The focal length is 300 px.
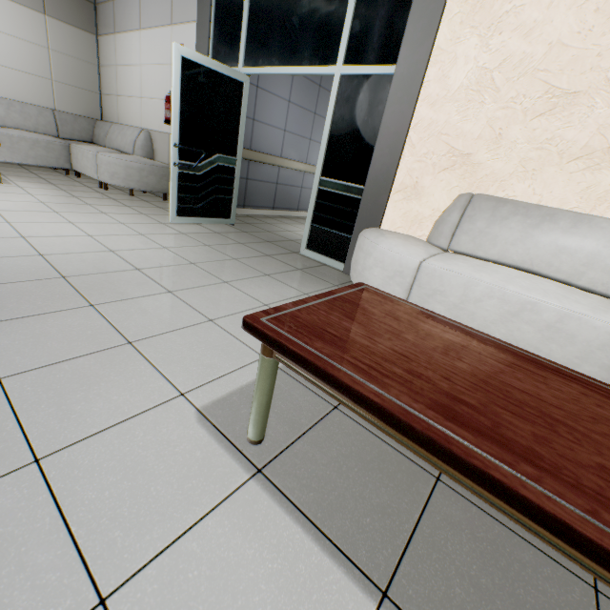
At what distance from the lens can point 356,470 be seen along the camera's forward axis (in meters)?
1.17

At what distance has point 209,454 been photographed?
111 centimetres

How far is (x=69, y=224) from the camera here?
10.6ft

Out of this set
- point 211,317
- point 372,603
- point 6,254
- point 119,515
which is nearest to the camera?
point 372,603

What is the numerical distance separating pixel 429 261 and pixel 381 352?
56.0 inches

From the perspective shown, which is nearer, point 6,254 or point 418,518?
point 418,518

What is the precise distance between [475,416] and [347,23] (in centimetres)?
388

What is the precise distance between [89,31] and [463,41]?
7.33 m

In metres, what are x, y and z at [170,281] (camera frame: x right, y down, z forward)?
(-1.07, -0.18, 2.41)

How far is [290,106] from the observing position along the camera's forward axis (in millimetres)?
5809

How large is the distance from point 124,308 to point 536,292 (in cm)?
252

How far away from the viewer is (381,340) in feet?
3.35

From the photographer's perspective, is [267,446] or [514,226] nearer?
[267,446]

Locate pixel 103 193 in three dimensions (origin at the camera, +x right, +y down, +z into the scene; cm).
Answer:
(-338, -188, 511)

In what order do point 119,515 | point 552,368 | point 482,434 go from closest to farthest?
point 482,434, point 119,515, point 552,368

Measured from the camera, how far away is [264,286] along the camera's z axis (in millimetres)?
2717

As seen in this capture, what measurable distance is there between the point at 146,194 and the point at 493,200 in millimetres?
5733

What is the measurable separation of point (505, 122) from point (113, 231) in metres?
3.83

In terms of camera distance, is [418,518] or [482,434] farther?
[418,518]

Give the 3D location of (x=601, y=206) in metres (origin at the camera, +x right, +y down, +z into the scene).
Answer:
(2.12, -0.71, 2.18)

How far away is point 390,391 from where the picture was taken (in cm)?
77

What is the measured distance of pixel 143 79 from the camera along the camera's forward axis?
17.9 ft

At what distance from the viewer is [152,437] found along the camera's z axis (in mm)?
1129
